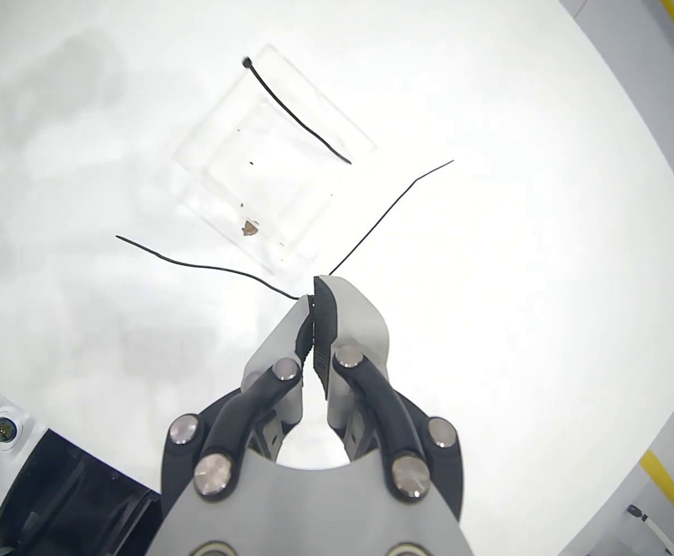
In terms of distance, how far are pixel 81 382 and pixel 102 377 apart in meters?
0.018

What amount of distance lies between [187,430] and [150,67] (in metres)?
0.248

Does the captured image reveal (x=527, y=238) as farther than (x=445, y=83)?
Yes

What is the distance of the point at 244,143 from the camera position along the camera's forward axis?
0.652ft

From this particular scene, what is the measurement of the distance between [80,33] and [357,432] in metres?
0.315

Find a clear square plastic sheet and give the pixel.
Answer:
(219, 155)

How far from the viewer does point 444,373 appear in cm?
25.9

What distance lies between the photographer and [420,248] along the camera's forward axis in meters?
0.242

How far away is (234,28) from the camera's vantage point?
0.186m

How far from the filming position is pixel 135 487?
423 mm

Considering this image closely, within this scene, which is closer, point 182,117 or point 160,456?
point 182,117

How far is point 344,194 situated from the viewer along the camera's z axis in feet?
0.724

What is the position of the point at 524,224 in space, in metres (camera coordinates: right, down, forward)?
(0.185, -0.052, 0.262)

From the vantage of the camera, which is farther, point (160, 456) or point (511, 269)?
point (511, 269)

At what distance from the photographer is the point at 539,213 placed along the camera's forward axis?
265 mm

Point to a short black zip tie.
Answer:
(292, 115)

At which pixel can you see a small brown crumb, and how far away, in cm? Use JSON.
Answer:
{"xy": [248, 227], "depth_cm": 20.8}

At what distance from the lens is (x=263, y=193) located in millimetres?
207

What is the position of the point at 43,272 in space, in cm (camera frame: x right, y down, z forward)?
(-22.7, -0.4, 18.1)

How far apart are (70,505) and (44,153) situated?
61.1 cm
